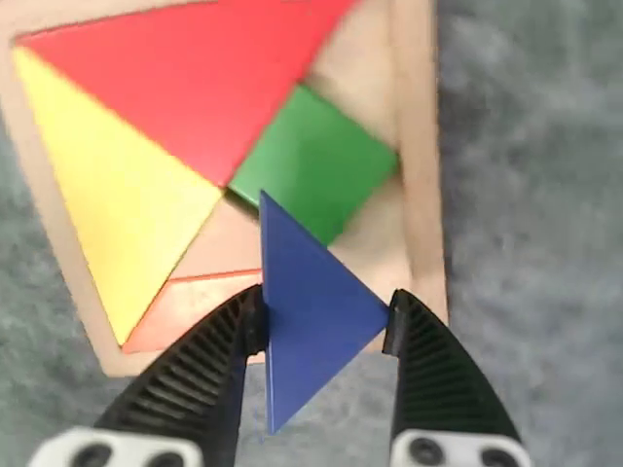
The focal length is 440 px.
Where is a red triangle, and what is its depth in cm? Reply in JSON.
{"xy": [200, 75], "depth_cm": 12.4}
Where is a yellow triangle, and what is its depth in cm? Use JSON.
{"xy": [137, 206], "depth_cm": 14.0}
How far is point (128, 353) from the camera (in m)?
0.163
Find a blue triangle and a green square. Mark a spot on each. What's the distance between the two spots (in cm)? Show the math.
Blue triangle: at (325, 315), depth ≈ 11.9 cm
Green square: at (316, 162), depth ≈ 13.1 cm
Offset in the image plane ≈ 4.3 cm
Depth offset = 13.1 - 11.9 = 1.2 cm
Distance = √(offset in the image plane² + depth offset²) = √(4.3² + 1.2²) = 4.5 cm
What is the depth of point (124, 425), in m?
0.078
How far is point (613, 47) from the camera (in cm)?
11.7
